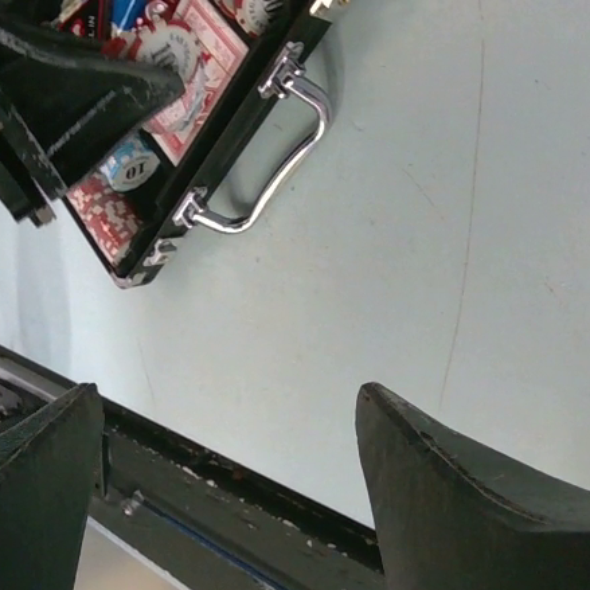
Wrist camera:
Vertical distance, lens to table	29.7 cm
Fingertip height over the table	19.4 cm
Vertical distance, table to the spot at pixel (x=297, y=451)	0.0 cm
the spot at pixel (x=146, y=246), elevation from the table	3.7 cm
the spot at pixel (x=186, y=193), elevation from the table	3.5 cm
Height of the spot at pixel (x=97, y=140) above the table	12.3 cm
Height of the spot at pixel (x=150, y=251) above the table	3.5 cm
